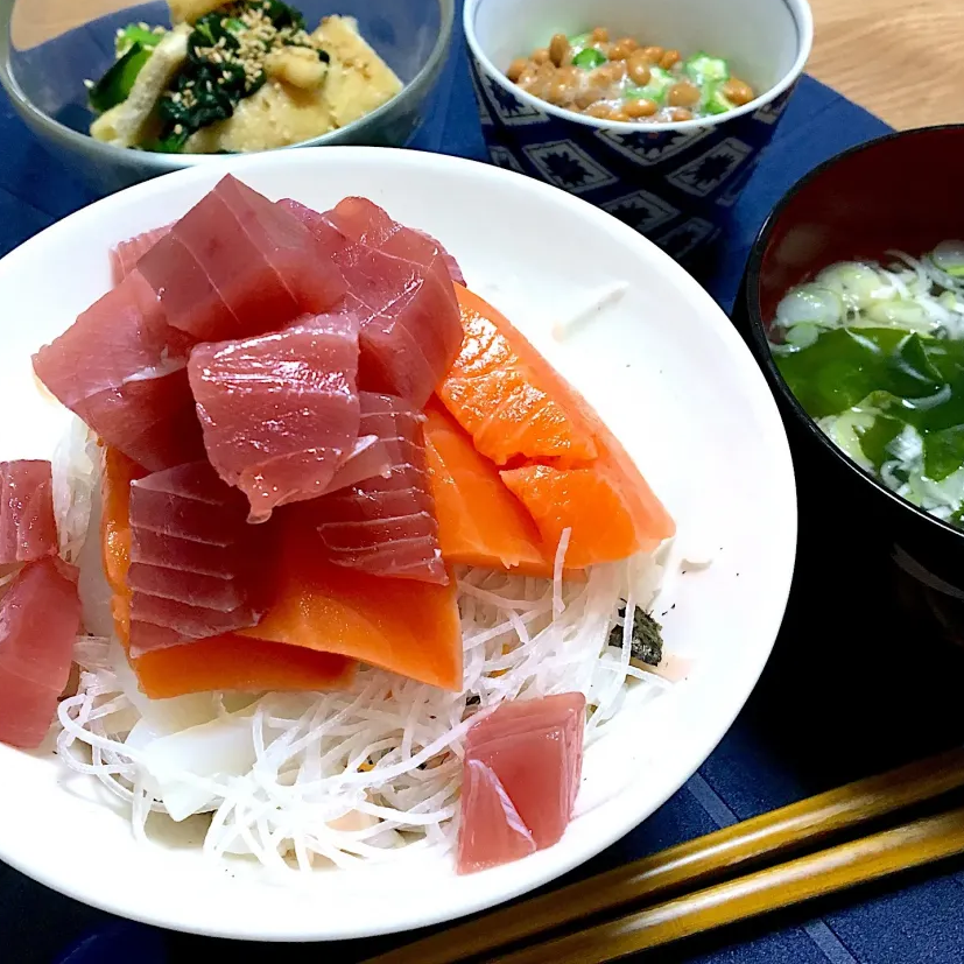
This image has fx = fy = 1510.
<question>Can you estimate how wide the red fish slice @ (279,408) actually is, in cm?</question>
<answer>About 3.8 centimetres.</answer>
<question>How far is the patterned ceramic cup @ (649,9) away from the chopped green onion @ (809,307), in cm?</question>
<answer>About 11.2 centimetres.</answer>
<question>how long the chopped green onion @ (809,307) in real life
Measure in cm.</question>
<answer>About 1.6 centimetres.</answer>
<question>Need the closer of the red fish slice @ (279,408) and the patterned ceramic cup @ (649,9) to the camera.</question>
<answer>The red fish slice.</answer>
